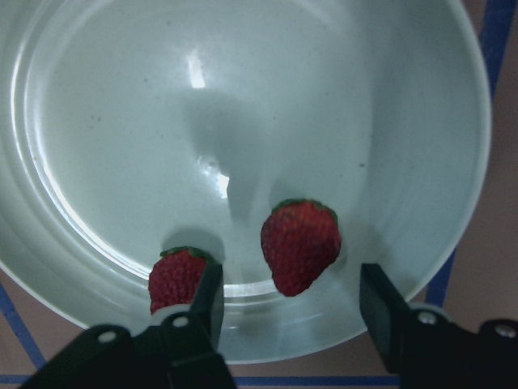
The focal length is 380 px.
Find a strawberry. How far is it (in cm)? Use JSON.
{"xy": [301, 239], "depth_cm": 15.7}
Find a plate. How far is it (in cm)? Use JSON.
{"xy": [163, 121], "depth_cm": 14.8}
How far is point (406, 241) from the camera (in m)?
0.158
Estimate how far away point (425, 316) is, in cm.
10.6
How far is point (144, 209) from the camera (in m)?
0.169
